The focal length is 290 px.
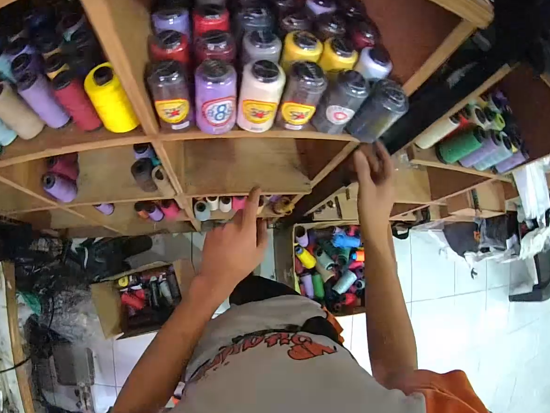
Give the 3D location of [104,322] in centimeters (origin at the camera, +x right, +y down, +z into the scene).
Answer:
(-63.8, 43.4, 88.1)

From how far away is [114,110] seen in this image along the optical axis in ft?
0.985

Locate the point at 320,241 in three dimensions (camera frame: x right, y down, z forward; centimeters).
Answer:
(18.9, 14.2, 117.8)

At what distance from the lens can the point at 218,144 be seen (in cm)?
66.7

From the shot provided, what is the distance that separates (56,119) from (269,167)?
49.8 cm

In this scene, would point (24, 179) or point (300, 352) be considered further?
point (24, 179)

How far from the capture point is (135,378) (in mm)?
288

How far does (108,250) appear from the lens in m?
1.189

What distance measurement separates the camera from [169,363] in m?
0.299

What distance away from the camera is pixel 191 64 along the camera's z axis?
10.84 inches

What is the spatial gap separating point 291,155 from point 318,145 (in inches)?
3.39

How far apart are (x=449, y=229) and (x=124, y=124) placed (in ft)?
6.045

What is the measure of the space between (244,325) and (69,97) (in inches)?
15.96

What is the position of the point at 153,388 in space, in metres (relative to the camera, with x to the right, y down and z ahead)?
(-0.143, 0.224, 0.279)

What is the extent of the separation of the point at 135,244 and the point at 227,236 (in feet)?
3.502

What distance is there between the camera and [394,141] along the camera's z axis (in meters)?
0.591

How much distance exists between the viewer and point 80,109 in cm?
29.7

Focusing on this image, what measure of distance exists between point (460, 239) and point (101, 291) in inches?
76.40

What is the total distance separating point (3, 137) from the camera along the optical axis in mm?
284
